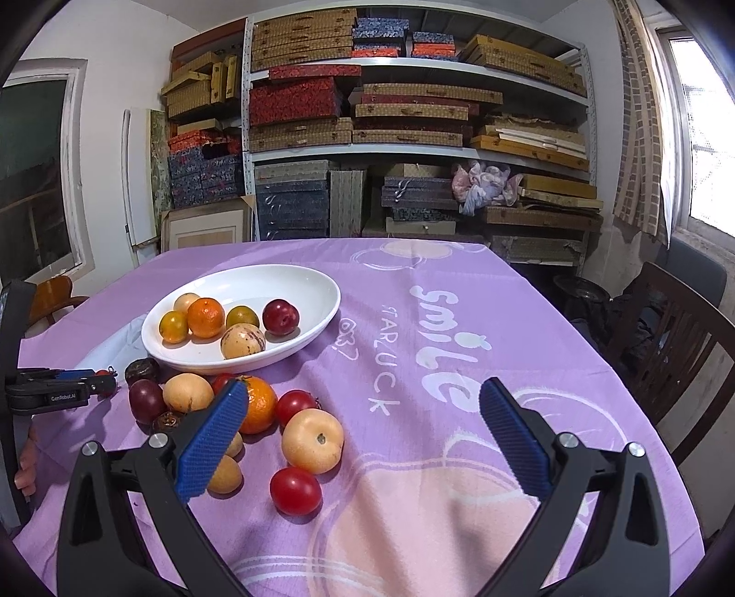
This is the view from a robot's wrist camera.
**At what distance from the camera does the loose fruit seen at [313, 441] appear? Measure in mm. Roughly is fine. Just the number.**
162

**At what distance from the camera does pixel [531, 134] appear? Measure in mm. Roughly is fine. Just the number.**
1043

**At what distance from the camera does pixel [341, 251] appear? Measure in mm. Roughly is fine. Just the number.**
624

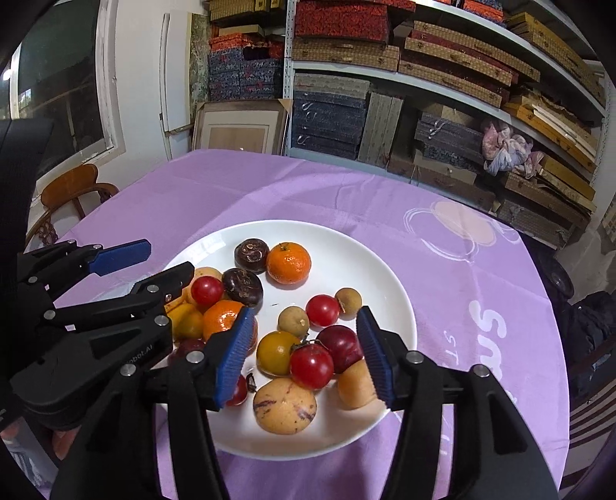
**At what distance from the camera does the white plate seen at [385, 269] appear? Measure in mm. Roughly is fine. Just the number.**
244

**At what distance from the camera does pixel [150, 207] appear? Measure in mm. Roughly is fine. Just the number.**
386

**At what distance from the camera does pixel [438, 233] appear? Measure in mm. Roughly is fine. Just the number.**
367

